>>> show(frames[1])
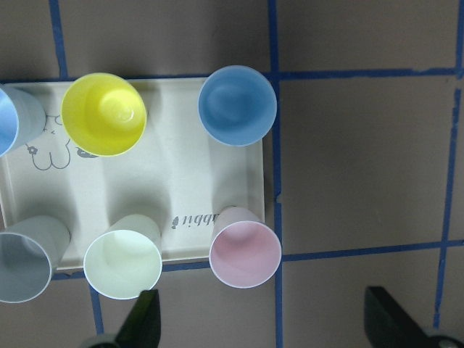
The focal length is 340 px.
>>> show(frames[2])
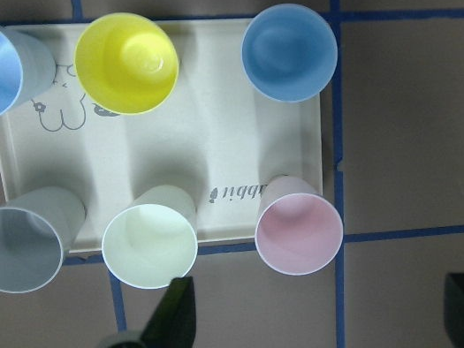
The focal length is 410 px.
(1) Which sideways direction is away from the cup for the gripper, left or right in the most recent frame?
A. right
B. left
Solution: A
